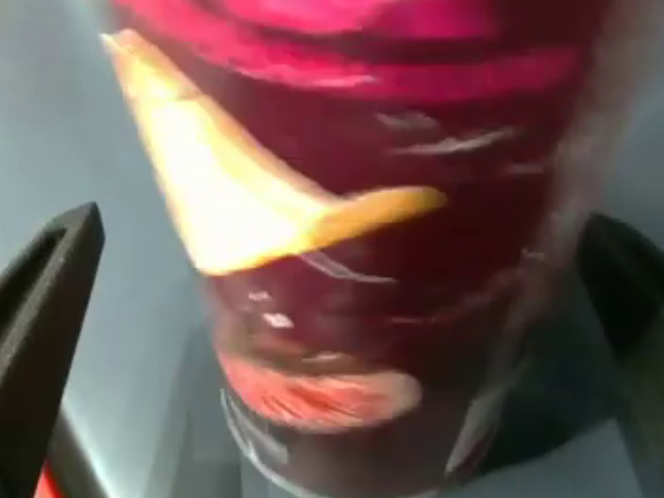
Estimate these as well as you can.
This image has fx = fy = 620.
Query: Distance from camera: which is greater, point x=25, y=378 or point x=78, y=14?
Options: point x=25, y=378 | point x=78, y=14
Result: point x=78, y=14
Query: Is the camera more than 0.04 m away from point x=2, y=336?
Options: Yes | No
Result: Yes
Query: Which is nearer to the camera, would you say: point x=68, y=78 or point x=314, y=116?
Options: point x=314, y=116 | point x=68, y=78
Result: point x=314, y=116
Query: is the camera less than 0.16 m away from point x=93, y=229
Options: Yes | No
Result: Yes
